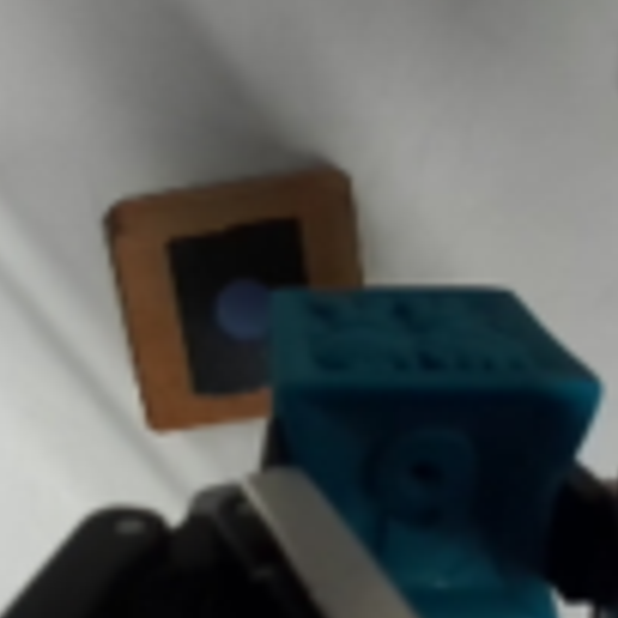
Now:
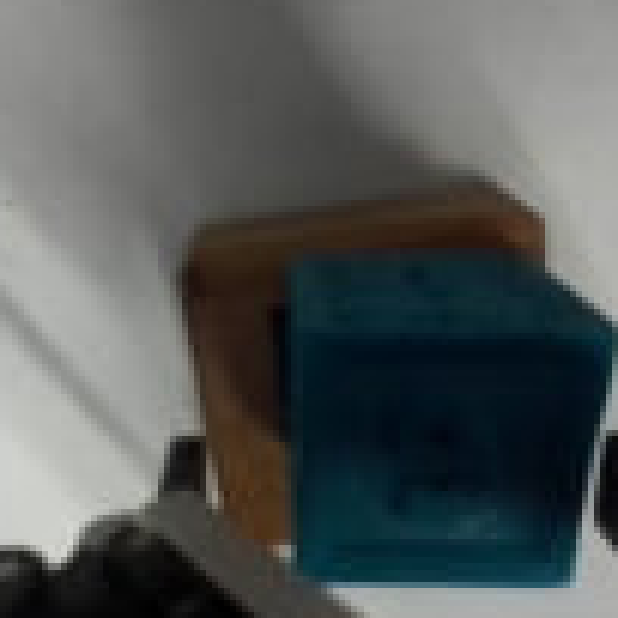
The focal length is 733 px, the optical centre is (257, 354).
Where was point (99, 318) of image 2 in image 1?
[53, 267]
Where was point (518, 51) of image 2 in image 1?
[340, 67]
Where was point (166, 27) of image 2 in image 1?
[97, 55]
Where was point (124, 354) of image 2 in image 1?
[72, 296]
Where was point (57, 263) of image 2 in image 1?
[21, 226]
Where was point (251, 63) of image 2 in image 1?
[157, 79]
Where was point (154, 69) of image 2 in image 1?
[89, 84]
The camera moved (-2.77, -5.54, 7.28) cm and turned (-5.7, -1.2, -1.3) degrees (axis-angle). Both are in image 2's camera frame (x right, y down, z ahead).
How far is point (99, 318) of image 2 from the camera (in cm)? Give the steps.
In image 1: (53, 267)
Lens distortion: small
With the camera's turn undone = (53, 267) rotated by (5.7, 1.2, 1.3) degrees = (69, 188)
Parallax in y = 188 - 318 = -130 px
Pixels from centre = 188 - 354 = -166 px
Depth = (focal length × move down - pixels from centre × move ahead) / parallax = (733 × (-5.54) - (-166) × 7.28) / (-130) = (-4060.82 - (-1208.48)) / (-130) = -2852.34 / (-130) = 21.9 cm
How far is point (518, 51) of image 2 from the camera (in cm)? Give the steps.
In image 1: (340, 67)
Lens distortion: small
With the camera's turn undone = (340, 67) rotated by (5.7, 1.2, 1.3) degrees = (367, -19)
Parallax in x = 367 - 518 = -151 px
Pixels from centre = 367 - 257 = 110 px
Depth = (focal length × move right - pixels from centre × move ahead) / parallax = (733 × (-2.77) - 110 × 7.28) / (-151) = (-2030.41 - 800.8) / (-151) = -2831.21 / (-151) = 18.7 cm
